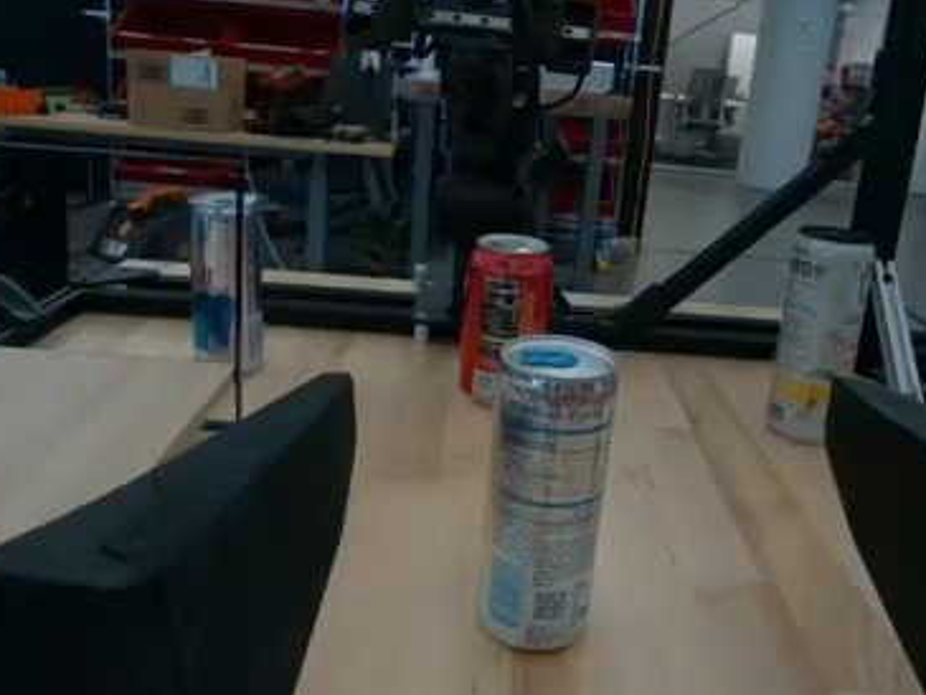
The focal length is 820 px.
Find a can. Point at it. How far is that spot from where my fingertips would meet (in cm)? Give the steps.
Where the fingertips would meet: at (614, 423), depth: about 11.0 cm
Can: at (551, 488), depth: about 34.9 cm
Ahead = object depth - fingertip depth = 34.9 - 11.0 = 23.9 cm
Right of the fingertips: about -0.4 cm
Down from the fingertips: about 7.0 cm
Distance = sqrt(ahead^2 + right^2 + down^2) = sqrt(23.9^2 + (-0.4)^2 + 7.0^2) = 24.9 cm
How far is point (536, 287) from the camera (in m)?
0.621
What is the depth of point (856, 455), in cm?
10.1
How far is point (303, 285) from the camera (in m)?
0.827
